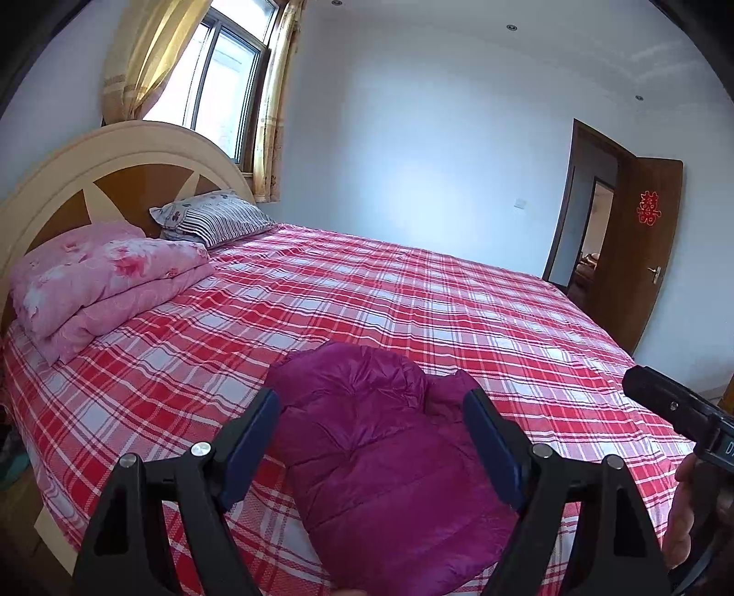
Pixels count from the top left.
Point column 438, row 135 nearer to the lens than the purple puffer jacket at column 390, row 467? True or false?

false

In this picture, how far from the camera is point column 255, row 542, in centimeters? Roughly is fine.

19 cm

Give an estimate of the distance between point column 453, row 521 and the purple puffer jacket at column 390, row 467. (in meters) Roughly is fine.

0.08 m

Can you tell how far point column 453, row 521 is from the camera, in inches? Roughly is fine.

7 in

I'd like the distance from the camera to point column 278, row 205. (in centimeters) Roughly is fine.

231 cm

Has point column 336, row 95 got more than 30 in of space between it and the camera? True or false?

true

